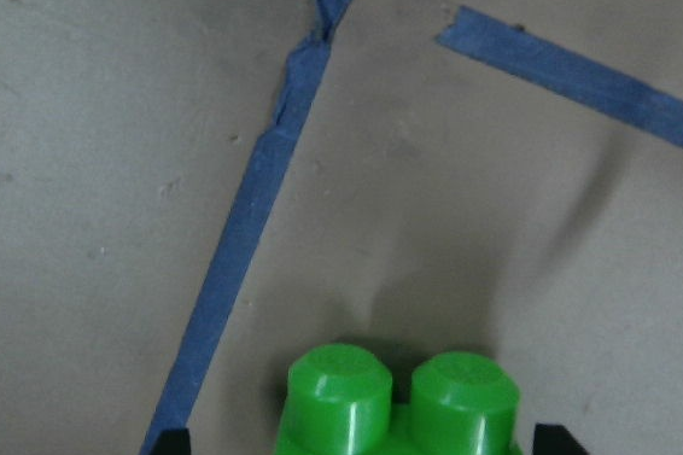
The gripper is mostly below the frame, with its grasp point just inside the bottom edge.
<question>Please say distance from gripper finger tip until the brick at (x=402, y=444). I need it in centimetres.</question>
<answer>2.3 cm</answer>
